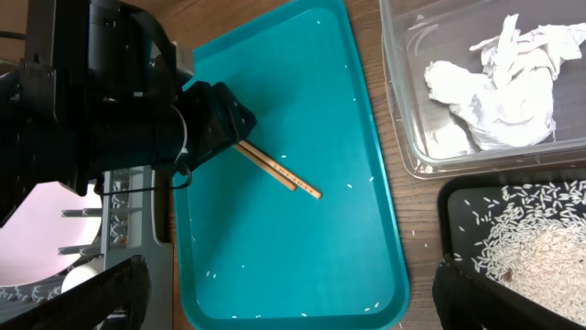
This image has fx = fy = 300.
Viewed through the wrist-mounted camera, the white napkin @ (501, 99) is displaced vertically from the gripper's boresight by 1.5 cm up.
For alignment with the white napkin, the direction of travel is right.
Lining my fingers up with the teal tray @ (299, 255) takes a sideways move of 1.0 cm right.
The remaining forward travel before the fingers are even with the white napkin is 18.8 cm.
